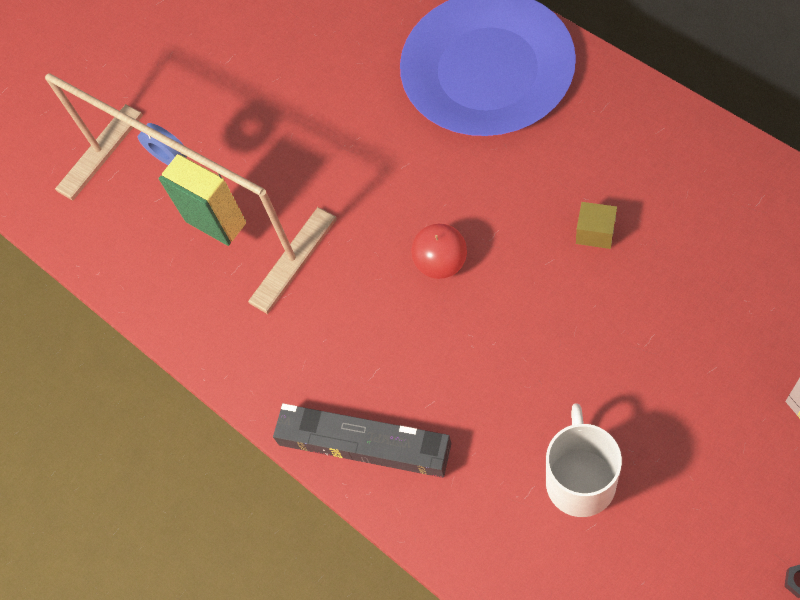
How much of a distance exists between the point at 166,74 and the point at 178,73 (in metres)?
0.018

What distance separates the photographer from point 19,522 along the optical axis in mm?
2223

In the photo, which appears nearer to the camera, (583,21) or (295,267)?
(295,267)

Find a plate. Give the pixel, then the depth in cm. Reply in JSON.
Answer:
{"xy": [487, 65], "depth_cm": 155.7}

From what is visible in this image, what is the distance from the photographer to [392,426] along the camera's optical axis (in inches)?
52.04

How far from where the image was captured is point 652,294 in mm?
1392

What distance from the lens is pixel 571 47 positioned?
5.030 ft

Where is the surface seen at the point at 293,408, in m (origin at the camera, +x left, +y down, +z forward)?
(0.129, 0.131, 1.346)

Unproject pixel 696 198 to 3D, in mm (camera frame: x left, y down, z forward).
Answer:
(-383, -131, 1439)

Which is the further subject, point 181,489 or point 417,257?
point 181,489

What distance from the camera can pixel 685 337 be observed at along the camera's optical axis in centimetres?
136.4

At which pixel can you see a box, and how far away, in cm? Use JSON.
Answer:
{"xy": [363, 440], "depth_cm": 131.9}

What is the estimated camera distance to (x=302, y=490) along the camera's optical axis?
2182 millimetres

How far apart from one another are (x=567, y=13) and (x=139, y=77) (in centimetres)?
72.0

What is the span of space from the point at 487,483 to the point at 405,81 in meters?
0.574

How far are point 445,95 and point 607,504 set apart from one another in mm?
608

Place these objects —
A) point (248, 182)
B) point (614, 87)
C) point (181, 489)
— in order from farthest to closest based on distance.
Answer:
1. point (181, 489)
2. point (614, 87)
3. point (248, 182)

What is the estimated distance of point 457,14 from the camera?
158.7 cm

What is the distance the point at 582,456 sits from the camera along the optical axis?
51.74 inches
